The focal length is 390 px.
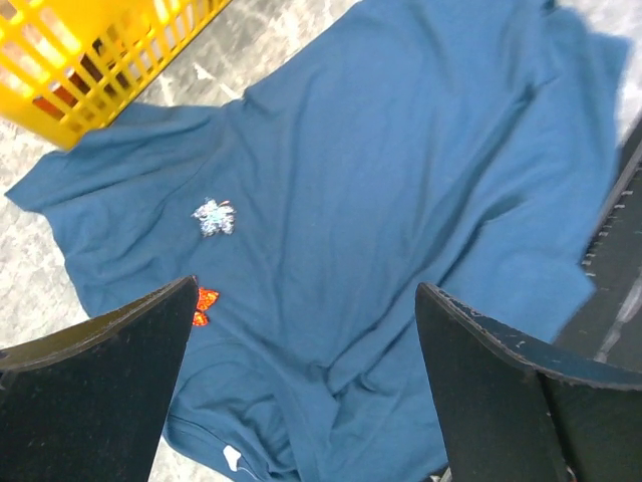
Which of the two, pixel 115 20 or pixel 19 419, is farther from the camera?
pixel 115 20

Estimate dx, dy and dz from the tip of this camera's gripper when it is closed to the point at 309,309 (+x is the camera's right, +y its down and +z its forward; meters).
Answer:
(-0.004, 0.046, 0.230)

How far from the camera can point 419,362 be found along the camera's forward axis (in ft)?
1.25

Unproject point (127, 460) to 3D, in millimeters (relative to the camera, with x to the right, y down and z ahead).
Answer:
(-49, 55, 99)

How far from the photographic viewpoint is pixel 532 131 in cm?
42.3

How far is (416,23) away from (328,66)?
0.391 feet

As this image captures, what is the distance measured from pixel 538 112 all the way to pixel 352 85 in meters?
0.20

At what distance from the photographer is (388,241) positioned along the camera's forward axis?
399 mm

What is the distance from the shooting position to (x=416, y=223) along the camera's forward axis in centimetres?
40.2

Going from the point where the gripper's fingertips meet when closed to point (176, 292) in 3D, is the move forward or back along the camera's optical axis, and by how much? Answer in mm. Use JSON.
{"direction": "back", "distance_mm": 20}

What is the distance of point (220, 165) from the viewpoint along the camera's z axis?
0.39m

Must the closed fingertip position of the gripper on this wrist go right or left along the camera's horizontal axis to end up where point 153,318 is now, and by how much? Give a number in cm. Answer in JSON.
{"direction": "left", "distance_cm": 4.2}

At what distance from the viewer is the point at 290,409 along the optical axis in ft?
1.13

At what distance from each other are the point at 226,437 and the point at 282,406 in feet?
0.18

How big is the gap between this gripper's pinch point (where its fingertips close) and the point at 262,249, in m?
0.24

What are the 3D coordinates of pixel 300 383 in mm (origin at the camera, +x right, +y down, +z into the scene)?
(-17, 121, 342)

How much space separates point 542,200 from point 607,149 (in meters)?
0.11

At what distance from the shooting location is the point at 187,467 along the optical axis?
13.65 inches

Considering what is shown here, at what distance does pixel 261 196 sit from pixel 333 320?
0.462ft

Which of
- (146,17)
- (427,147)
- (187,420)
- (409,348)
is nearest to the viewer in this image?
(146,17)

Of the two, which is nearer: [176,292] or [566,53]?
[176,292]

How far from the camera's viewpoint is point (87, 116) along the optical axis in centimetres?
34.0

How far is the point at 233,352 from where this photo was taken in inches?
14.35

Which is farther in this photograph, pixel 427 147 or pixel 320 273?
pixel 427 147

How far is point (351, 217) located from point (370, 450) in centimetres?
22.1

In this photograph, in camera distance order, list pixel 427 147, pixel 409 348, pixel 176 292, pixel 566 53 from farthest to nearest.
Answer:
pixel 566 53, pixel 427 147, pixel 409 348, pixel 176 292

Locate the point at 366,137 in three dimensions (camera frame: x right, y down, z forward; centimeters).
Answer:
(5.0, -11.3, 41.5)
